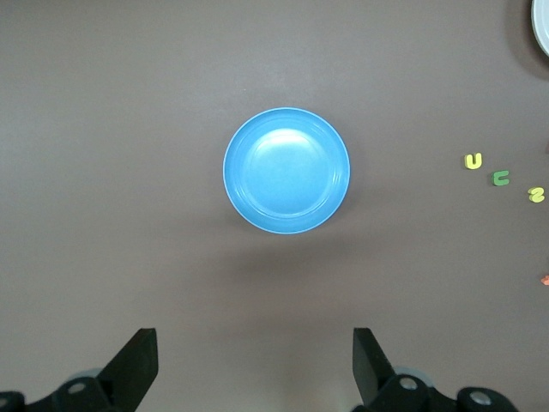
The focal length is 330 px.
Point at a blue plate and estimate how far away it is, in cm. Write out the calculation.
Location: (286, 167)
Endpoints: (223, 170), (349, 170)
Size in pixels = 349 - 223 = 126 px
True size: about 19.7 cm
Distance from the camera = focal length * true size / size in pixels = 330 * 19.7 / 126 = 51.6 cm
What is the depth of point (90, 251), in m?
0.574
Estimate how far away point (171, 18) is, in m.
0.494
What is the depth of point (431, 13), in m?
0.489
